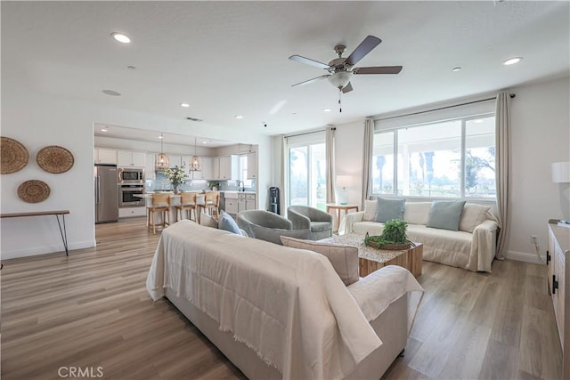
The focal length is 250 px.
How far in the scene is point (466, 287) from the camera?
2.87 m

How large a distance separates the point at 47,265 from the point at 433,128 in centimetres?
668

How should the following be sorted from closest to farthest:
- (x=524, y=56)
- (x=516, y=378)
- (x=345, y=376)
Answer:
(x=345, y=376), (x=516, y=378), (x=524, y=56)

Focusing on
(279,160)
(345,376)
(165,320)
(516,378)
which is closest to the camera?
(345,376)

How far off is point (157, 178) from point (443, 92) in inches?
329

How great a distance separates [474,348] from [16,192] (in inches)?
237

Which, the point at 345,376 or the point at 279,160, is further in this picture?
the point at 279,160

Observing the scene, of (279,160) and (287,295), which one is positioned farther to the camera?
(279,160)

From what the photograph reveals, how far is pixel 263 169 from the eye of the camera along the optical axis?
7438 mm

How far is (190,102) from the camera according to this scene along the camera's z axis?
4.38 metres

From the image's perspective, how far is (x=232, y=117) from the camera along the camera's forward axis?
17.7ft

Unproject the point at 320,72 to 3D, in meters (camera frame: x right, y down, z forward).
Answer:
(0.45, -1.49, 3.16)

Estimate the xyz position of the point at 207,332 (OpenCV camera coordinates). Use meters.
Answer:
(-0.59, 1.08, 1.89)

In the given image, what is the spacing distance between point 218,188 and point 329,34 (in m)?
8.23

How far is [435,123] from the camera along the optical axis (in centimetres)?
466

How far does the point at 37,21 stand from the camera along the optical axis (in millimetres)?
2145

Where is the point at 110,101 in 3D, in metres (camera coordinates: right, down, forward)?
(-3.01, -1.53, 4.31)

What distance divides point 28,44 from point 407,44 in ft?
12.5

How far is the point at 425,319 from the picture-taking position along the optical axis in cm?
222

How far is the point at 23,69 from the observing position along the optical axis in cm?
309

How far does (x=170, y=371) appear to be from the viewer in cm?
160

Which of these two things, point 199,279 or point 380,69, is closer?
point 199,279

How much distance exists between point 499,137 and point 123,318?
542 cm
